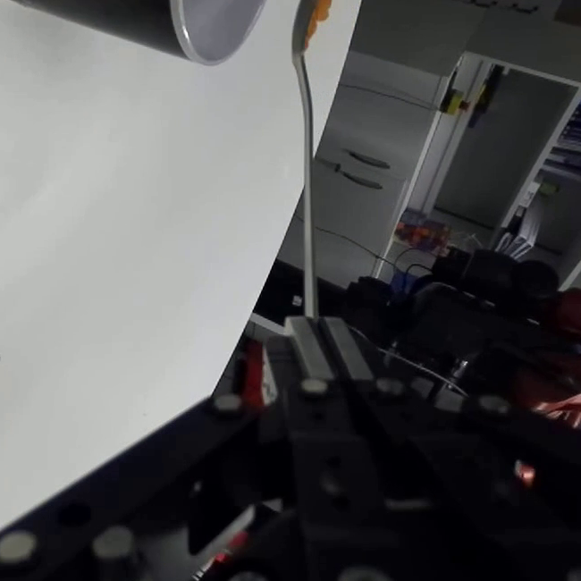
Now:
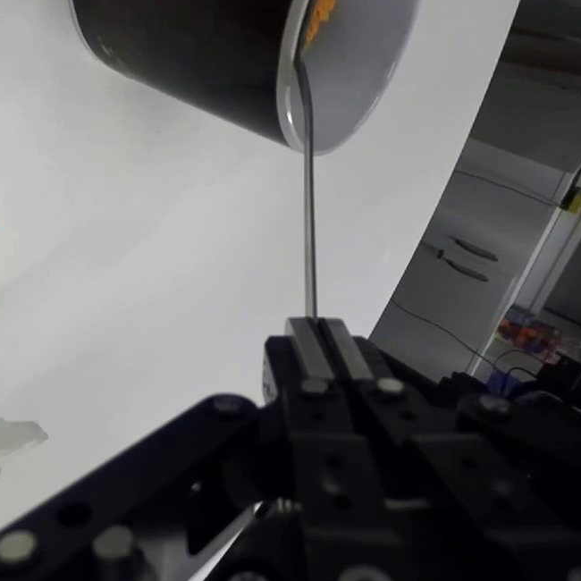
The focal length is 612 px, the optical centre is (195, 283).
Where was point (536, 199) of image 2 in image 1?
[418, 105]
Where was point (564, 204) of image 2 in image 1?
[443, 107]
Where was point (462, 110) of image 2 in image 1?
[341, 20]
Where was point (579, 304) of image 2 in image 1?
[464, 200]
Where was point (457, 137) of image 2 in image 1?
[339, 47]
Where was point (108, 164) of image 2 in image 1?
[16, 95]
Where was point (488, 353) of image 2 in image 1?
[389, 255]
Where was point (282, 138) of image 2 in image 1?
[179, 50]
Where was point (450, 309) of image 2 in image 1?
[352, 219]
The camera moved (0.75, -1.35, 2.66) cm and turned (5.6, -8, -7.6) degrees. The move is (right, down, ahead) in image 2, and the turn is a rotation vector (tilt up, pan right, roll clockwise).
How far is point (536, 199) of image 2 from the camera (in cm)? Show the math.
Match in image 1: (418, 105)
Lens distortion: small
Corrected for the turn = (418, 105) rotated by (-5.6, 8, 7.6) degrees = (533, 197)
Parallax in x = 533 - 536 = -3 px, too small to triangulate
Estimated depth ~ 200.8 cm
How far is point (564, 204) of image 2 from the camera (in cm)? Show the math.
Match in image 1: (443, 107)
Lens distortion: small
Corrected for the turn = (443, 107) rotated by (-5.6, 8, 7.6) degrees = (561, 201)
Parallax in x = 561 - 564 = -3 px, too small to triangulate
Estimated depth ~ 206.6 cm
